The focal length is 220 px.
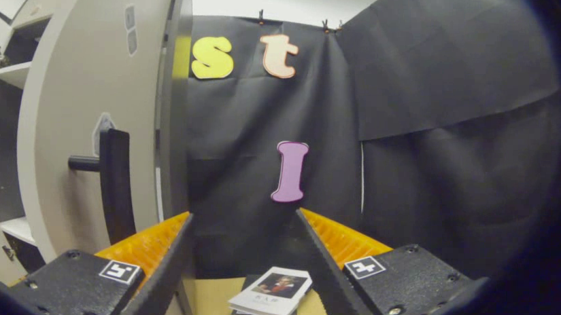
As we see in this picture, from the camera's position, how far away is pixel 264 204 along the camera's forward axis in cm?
91.1

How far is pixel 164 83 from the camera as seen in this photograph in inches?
11.01

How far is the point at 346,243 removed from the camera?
0.360ft

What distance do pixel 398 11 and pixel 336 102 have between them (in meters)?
0.594

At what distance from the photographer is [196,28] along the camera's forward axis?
2.721 feet

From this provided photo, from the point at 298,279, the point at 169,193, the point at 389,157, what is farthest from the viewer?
the point at 389,157

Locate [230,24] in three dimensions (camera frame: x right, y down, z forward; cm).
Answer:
(-22.3, -76.2, 89.5)

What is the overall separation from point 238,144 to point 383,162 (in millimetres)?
628

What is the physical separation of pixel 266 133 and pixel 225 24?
2.206 feet

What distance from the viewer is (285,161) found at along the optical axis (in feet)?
3.063

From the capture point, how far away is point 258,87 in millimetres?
902

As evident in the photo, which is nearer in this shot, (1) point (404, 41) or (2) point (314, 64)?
(1) point (404, 41)

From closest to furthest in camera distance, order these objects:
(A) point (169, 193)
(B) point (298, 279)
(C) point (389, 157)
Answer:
(A) point (169, 193), (B) point (298, 279), (C) point (389, 157)

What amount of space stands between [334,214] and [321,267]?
954 millimetres

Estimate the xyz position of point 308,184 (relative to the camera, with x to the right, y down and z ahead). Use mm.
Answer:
(127, 137, 967)

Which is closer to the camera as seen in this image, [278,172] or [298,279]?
[298,279]

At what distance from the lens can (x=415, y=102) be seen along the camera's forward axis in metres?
0.698

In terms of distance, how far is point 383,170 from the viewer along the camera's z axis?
2.862 feet

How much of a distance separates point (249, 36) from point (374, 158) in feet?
2.923

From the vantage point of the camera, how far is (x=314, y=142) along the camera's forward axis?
973 mm

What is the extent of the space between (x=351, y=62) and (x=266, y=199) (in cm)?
85.3

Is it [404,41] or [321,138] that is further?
[321,138]

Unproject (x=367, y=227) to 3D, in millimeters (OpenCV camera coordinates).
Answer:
(430, 386, 946)
